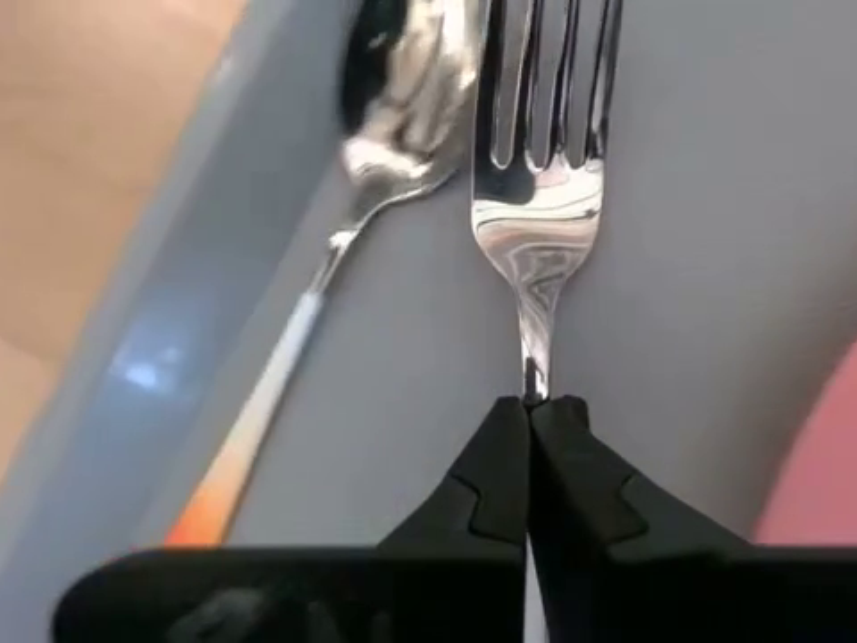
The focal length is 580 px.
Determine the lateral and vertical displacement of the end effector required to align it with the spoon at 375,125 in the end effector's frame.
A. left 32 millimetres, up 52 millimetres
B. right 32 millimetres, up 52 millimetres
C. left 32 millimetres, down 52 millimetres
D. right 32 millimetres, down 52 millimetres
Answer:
A.
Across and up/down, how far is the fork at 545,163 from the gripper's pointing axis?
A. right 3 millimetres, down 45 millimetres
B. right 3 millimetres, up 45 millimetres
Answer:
B.
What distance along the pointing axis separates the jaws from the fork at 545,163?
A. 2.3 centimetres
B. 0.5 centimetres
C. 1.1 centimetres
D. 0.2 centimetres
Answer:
A.
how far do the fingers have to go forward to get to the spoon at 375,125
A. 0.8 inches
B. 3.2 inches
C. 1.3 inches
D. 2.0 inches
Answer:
C.
